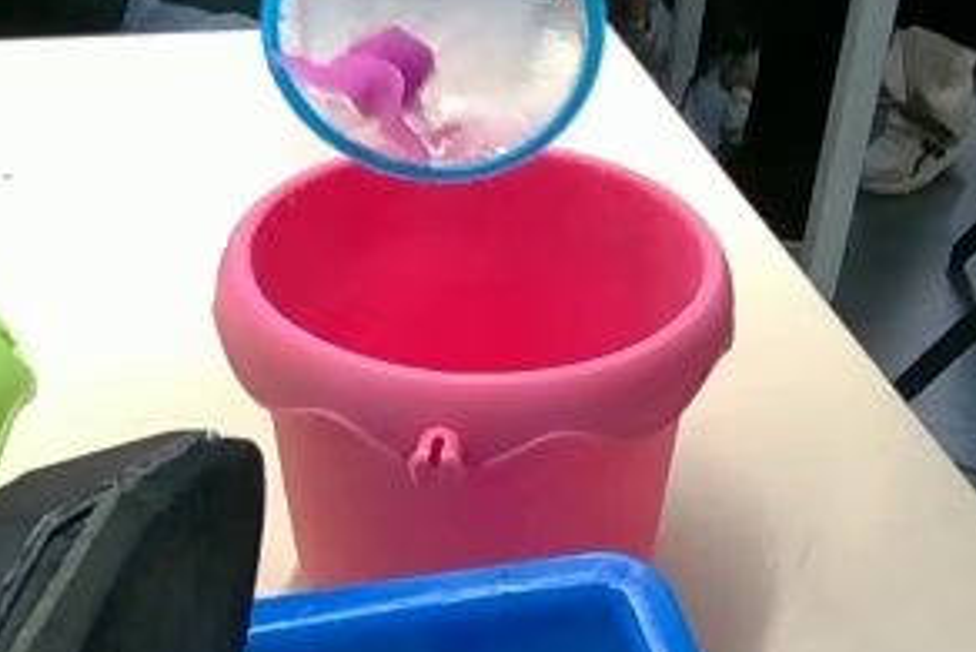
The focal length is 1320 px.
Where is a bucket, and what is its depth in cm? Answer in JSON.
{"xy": [516, 426], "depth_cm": 24.0}
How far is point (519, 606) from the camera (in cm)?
20.8
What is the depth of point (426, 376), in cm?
23.8
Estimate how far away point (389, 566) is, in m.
0.271
